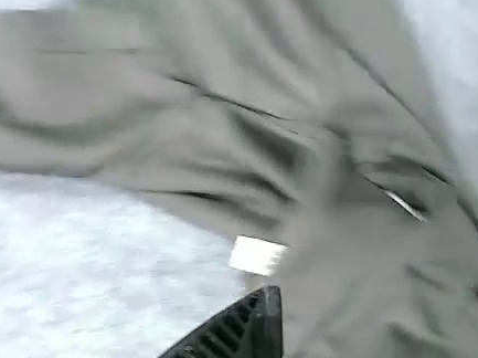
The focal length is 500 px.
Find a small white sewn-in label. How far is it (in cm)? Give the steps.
Pixel: (255, 255)
Edges: (233, 250), (277, 261)
Size in the image = √((277 - 233)² + (261 - 250)²) = 45 px
Real size ≈ 2.3 cm
Depth = focal length · real size / size in the image = 500 · 2.3 / 45 = 25.6 cm
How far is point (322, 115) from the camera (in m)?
0.25
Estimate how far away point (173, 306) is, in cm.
25.9
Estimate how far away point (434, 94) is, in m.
0.25
